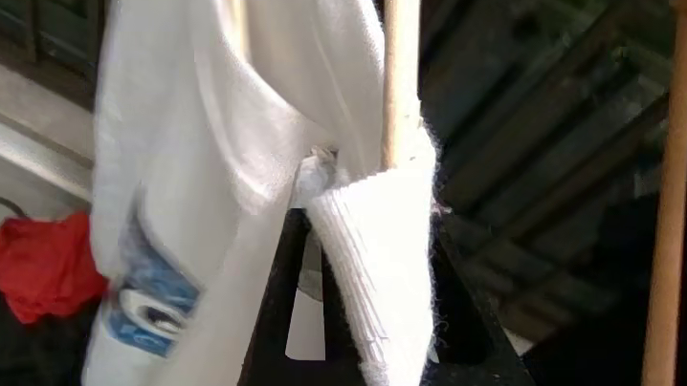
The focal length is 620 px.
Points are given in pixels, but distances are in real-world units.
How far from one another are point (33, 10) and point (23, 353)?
0.609m

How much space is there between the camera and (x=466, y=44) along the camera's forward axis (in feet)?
2.833

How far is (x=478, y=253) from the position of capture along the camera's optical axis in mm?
1177

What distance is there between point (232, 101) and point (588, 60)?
77.5cm

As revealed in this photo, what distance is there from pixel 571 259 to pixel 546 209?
0.124 meters

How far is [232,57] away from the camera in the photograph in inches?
5.73

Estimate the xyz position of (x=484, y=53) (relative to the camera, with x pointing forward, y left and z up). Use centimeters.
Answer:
(86.5, -19.1, 19.2)

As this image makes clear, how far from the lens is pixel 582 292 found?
1.158m

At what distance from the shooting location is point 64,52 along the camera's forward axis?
3.796ft

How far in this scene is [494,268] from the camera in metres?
1.201

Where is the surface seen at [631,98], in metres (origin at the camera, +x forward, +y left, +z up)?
(0.846, -0.379, 0.125)

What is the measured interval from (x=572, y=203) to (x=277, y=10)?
95.3 cm

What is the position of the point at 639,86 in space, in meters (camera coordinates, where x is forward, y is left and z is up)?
(0.828, -0.381, 0.138)

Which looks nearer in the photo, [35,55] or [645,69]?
[645,69]

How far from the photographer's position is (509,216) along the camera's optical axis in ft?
3.553

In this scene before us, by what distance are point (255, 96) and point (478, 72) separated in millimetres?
791

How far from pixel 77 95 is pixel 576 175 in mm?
929

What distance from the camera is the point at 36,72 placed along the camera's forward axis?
1208 millimetres

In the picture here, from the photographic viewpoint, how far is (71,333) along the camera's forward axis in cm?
90.2
